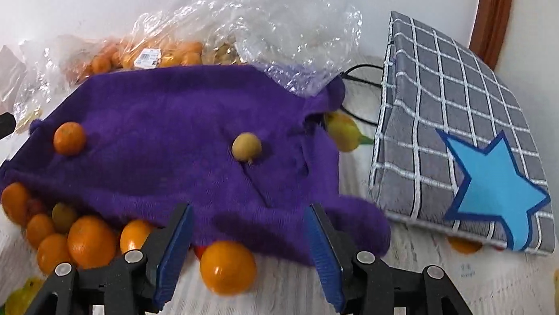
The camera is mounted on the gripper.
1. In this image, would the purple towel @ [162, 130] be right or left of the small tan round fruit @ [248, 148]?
left
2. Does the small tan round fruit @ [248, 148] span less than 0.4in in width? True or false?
false
